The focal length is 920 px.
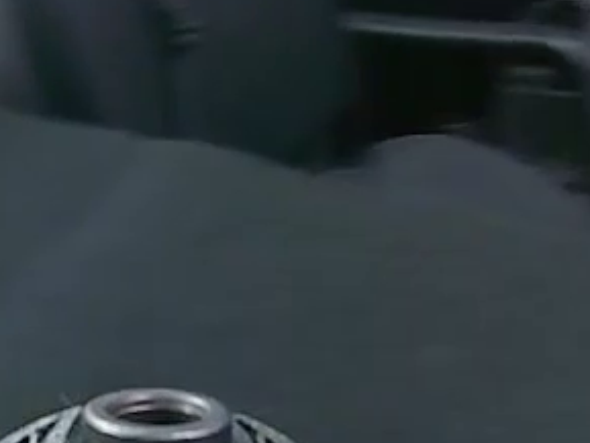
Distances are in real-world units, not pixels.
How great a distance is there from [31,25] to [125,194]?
28.6cm

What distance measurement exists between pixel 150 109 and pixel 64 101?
3.53 inches

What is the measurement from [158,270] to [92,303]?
3.9 cm

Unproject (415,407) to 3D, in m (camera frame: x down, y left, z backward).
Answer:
(0.076, -0.049, -0.382)

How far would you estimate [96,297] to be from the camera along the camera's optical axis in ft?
1.395

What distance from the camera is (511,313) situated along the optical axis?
438mm

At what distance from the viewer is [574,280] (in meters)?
0.460

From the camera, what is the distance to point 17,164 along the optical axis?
1.727ft

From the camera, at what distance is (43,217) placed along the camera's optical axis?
481 mm

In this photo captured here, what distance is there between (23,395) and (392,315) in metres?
0.170

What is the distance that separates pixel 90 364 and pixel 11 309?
0.056 metres

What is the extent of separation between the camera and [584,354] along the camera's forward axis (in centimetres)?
41.7

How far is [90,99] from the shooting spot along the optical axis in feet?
2.473

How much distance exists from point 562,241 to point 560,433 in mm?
135

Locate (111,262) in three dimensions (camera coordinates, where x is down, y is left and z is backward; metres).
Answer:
(0.020, 0.090, -0.450)

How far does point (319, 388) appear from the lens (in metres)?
0.384

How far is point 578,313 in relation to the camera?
43.9 centimetres

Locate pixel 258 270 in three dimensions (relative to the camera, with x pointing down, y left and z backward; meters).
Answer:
(0.024, 0.018, -0.450)
